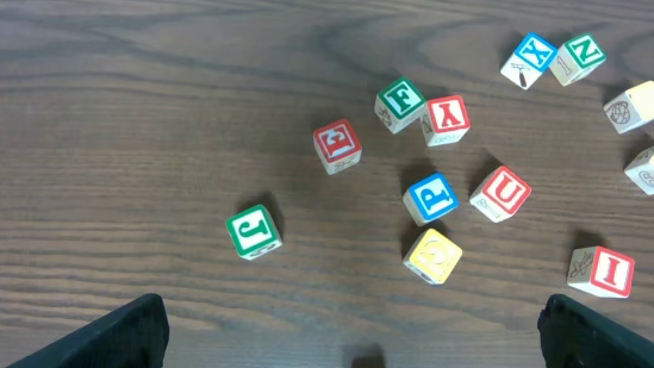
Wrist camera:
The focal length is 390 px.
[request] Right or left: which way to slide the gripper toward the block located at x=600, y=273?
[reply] right
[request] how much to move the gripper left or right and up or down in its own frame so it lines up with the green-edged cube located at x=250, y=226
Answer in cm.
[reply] 7.3 cm to the left; 8.3 cm down
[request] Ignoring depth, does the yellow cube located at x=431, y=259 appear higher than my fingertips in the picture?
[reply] yes
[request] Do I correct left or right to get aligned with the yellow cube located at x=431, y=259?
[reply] right
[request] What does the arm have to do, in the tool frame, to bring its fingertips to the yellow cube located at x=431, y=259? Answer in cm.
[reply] 6.0 cm to the right; 10.4 cm down; 15.8 cm forward
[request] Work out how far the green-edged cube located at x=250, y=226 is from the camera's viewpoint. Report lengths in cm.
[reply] 28.4 cm
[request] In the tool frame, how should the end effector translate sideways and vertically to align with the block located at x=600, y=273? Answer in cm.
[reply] 18.6 cm to the right; 11.5 cm down
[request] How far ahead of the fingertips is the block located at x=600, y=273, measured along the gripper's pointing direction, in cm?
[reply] 15.5 cm
